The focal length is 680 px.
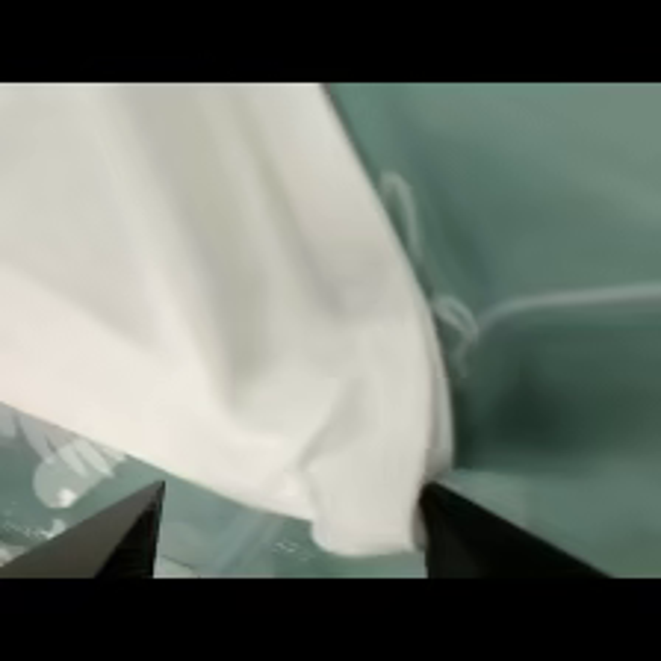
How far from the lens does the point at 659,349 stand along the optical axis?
12.4cm

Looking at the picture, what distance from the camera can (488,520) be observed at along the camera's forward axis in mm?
162

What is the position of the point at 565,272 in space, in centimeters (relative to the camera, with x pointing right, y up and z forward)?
(5.1, 1.7, 12.5)

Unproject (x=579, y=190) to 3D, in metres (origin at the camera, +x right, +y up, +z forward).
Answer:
(0.049, 0.030, 0.114)

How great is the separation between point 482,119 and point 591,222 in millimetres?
26

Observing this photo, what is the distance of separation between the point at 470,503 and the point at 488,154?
94 millimetres

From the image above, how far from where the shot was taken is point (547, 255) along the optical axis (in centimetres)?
12.5

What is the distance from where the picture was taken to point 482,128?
11.6 cm

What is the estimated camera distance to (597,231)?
11.7cm

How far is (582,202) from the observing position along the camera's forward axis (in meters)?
0.115

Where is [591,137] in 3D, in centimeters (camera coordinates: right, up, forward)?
(4.8, 3.6, 10.8)

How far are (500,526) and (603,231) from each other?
73 millimetres

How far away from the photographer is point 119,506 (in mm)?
172

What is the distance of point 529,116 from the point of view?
0.363 feet

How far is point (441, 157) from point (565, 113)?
0.023 m

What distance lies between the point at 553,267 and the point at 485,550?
0.065 meters

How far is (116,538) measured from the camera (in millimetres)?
153
